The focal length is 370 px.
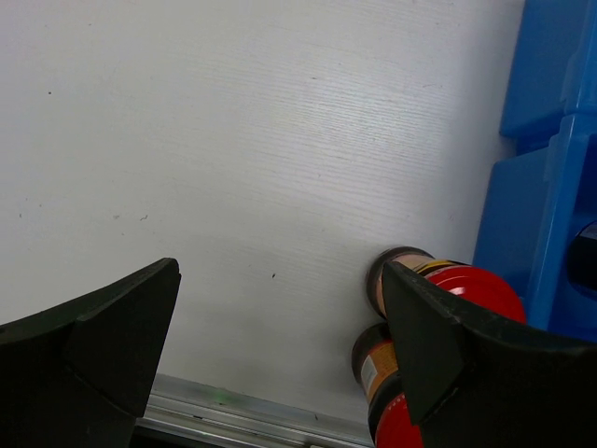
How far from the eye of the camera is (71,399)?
0.080 metres

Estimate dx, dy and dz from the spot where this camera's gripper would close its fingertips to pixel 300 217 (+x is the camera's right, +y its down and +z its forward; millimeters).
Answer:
(14, -25, 180)

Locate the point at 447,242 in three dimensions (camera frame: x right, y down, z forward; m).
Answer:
(0.139, 0.013, 0.325)

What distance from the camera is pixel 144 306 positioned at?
11.7 cm

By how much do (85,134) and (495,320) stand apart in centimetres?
36.2

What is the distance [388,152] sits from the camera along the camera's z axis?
12.74 inches

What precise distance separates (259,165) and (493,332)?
275mm

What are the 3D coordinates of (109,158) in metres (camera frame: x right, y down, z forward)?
(-0.168, -0.064, 0.335)

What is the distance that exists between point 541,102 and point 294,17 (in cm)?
21.0

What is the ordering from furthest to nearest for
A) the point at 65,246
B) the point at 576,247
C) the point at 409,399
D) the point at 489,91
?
the point at 65,246, the point at 489,91, the point at 576,247, the point at 409,399

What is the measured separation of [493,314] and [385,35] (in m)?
0.300

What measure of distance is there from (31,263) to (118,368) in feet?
1.030

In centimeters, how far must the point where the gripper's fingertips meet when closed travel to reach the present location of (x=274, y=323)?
19.9

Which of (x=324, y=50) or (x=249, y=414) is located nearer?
(x=324, y=50)

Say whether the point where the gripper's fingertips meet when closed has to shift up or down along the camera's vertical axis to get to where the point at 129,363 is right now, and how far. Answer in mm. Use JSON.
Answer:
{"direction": "down", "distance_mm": 23}

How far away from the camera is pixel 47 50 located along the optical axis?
334mm

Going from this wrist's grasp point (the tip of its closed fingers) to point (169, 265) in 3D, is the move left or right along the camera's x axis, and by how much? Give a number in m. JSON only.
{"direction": "left", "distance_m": 0.042}

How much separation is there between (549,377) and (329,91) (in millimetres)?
307

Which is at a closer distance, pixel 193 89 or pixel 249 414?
pixel 193 89

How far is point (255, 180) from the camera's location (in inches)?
12.98

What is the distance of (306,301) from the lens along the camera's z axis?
33.3cm

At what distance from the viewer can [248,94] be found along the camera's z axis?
1.072 feet

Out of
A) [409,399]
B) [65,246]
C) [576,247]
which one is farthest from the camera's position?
[65,246]

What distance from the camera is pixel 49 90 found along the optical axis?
33.5 centimetres

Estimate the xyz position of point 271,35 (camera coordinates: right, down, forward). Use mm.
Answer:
(-17, -171, 323)

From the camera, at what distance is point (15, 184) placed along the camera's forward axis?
1.119ft

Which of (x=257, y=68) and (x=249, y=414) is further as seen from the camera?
(x=249, y=414)
